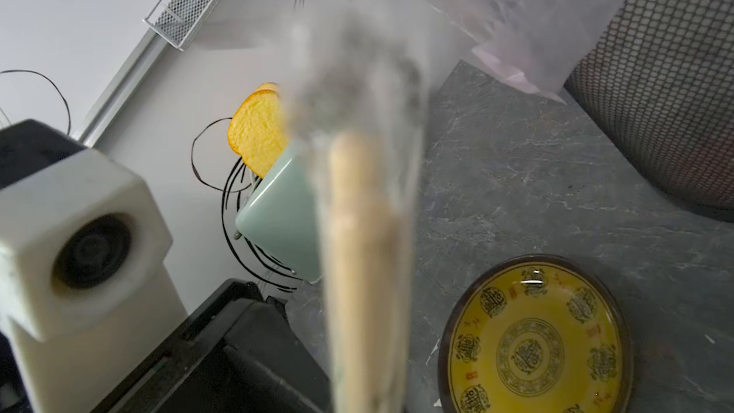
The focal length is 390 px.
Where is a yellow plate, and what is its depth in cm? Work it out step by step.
Location: (536, 352)
Endpoints: (439, 371), (631, 362)
Size in the image = √((631 − 439)² + (371 − 362)²) = 192 px
Real size ≈ 14.4 cm
Depth = focal length × real size / size in the image = 390 × 14.4 / 192 = 29.2 cm
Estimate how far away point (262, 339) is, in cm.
13.5
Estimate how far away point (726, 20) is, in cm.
15.2
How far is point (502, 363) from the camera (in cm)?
30.7
